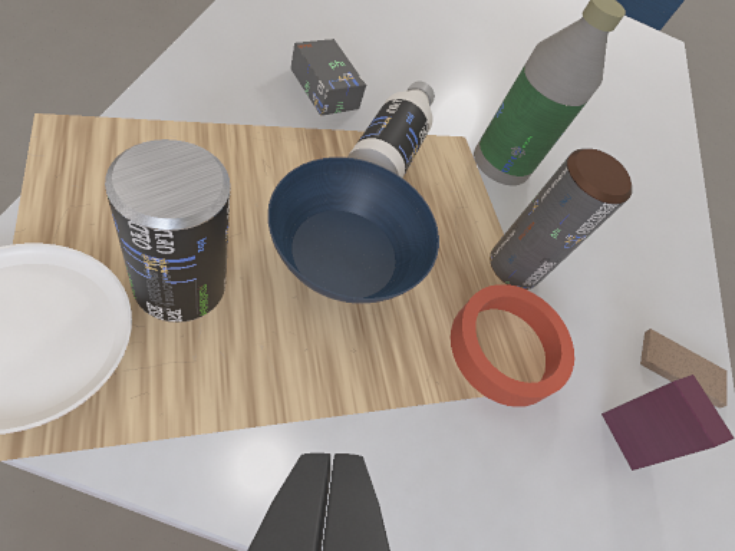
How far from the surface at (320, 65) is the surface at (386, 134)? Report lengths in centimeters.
12.3 cm
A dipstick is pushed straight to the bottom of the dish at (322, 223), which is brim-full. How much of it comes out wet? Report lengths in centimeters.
4.3 cm
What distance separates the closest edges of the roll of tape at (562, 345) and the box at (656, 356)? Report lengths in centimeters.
8.5 cm
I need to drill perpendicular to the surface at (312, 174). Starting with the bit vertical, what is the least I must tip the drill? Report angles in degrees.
68°
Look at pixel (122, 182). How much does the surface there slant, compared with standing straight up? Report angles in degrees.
90°
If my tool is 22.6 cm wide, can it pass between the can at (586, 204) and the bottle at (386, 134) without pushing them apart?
no
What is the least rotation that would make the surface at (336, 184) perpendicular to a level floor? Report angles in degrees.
30°
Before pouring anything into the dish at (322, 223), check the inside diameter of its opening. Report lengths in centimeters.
13.5 cm
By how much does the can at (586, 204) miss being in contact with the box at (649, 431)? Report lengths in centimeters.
12.0 cm
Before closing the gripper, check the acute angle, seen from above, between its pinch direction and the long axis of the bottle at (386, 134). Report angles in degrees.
68°
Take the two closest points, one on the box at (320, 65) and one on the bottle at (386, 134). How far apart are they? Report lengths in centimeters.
2.6 cm
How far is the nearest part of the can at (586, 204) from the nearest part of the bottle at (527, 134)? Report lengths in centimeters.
8.0 cm
